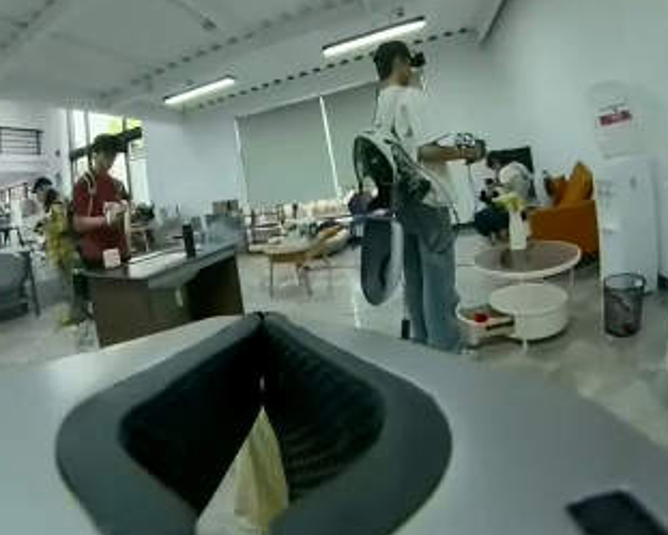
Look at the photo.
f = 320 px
Tell me how far it is between the surface at (16, 192) and the surface at (237, 220). Roughly is fine.
3.8 metres
In terms of depth, which comes first from the camera: the surface at (11, 54) or the surface at (237, 220)?
the surface at (11, 54)
What distance is the surface at (486, 267) from the camera at? Roughly is fine.
1.7 metres
Give me the depth of the surface at (16, 192). Roughly is fine.
3.7 metres
